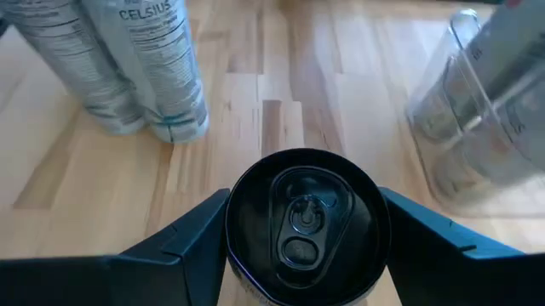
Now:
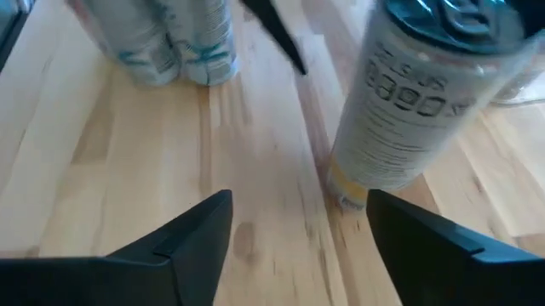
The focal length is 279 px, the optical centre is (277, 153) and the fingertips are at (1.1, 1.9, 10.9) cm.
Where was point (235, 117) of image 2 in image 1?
[192, 182]
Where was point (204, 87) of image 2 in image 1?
[169, 144]
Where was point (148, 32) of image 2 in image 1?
[113, 92]
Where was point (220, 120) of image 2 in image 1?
[177, 183]
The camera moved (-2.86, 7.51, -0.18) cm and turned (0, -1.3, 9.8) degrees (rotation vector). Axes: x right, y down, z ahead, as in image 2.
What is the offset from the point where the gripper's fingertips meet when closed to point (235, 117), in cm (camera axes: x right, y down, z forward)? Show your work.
Same point in image 1: (192, 182)
Lens distortion: small
Corrected for the turn = (192, 182) rotated by (0, 1.3, -9.8) degrees = (205, 195)
Shift in y = 195 − 117 = 78 px
Pixels from centre = 195 − 153 = 42 px
Depth = (focal length × move down − pixels from centre × move ahead) ÷ shift = (279 × 7.51 − 42 × (-0.18)) ÷ 78 = (2095.29 − (-7.56)) ÷ 78 = 2102.85 ÷ 78 = 27.0 cm
Right of the camera = (x − centre x) × depth ÷ focal length = (235 − 277) × 27.0 ÷ 279 = -4.1 cm
Down from the camera = (y − centre y) × depth ÷ focal length = (117 − 153) × 27.0 ÷ 279 = -3.5 cm
Offset = (right, down, depth) − fingertips = (-4.1, -3.5, 27.0) − (1.1, 1.9, 10.9) = (-5.2, -5.4, 16.1) cm
Would closing now pinch that exact spot? no
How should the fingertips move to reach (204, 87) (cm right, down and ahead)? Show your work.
Same point in image 1: (169, 144)
Lens distortion: small
Corrected for the turn = (169, 144) rotated by (0, 1.3, -9.8) degrees = (176, 162)
Shift in y = 162 − 87 = 75 px
Pixels from centre = 162 − 153 = 9 px
Depth = (focal length × move down − pixels from centre × move ahead) ÷ shift = (279 × 7.51 − 9 × (-0.18)) ÷ 75 = (2095.29 − (-1.62)) ÷ 75 = 2096.91 ÷ 75 = 28.0 cm
Right of the camera = (x − centre x) × depth ÷ focal length = (204 − 277) × 28.0 ÷ 279 = -7.3 cm
Down from the camera = (y − centre y) × depth ÷ focal length = (87 − 153) × 28.0 ÷ 279 = -6.6 cm
Offset = (right, down, depth) − fingertips = (-7.3, -6.6, 28.0) − (1.1, 1.9, 10.9) = (-8.4, -8.5, 17.1) cm
Would closing now pinch that exact spot? no
